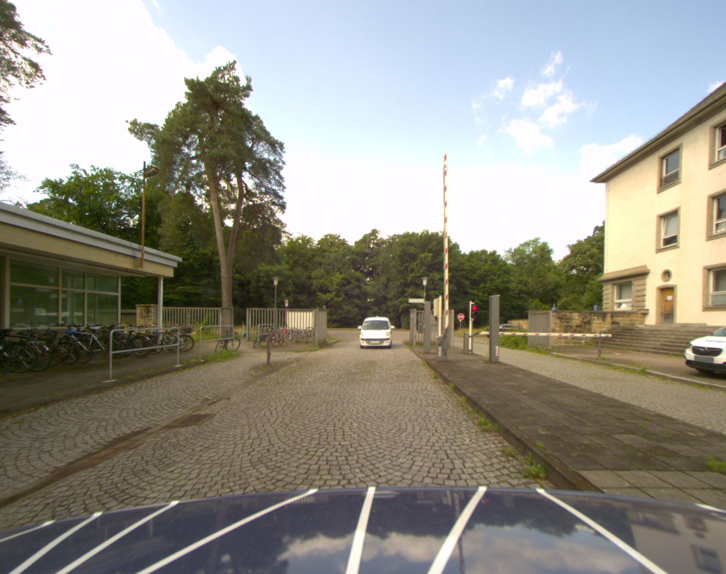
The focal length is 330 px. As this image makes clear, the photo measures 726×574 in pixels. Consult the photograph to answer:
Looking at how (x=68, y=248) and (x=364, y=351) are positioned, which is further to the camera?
(x=364, y=351)

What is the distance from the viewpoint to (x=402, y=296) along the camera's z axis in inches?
2427

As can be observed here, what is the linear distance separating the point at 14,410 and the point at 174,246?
23108 millimetres

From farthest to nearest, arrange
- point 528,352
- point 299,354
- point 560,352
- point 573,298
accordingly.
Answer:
1. point 573,298
2. point 528,352
3. point 560,352
4. point 299,354

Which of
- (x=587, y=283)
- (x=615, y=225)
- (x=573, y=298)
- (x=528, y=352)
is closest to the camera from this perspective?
(x=528, y=352)

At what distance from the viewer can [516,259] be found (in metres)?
79.1

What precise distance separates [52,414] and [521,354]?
17.8 m

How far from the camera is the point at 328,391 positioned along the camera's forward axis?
761 cm

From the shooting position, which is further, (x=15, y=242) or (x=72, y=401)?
(x=15, y=242)

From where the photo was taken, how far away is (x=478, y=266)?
65447mm

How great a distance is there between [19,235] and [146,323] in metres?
15.4

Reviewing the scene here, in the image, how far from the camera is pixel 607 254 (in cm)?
2344

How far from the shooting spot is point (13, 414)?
533cm

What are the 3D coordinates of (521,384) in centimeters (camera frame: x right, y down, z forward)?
(364, 223, 719)

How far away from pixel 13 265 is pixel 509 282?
69112 millimetres

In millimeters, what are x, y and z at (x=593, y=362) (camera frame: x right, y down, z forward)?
(9844, 3203, 13397)

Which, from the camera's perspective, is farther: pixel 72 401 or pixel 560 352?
pixel 560 352

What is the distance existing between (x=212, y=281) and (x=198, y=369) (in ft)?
138

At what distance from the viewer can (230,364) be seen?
1171 centimetres

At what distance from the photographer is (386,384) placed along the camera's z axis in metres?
8.12

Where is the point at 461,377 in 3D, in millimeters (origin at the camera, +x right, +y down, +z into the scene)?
(2582, 2351, 8274)

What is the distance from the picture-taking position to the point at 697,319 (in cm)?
1614

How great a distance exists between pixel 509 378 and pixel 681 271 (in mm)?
16812
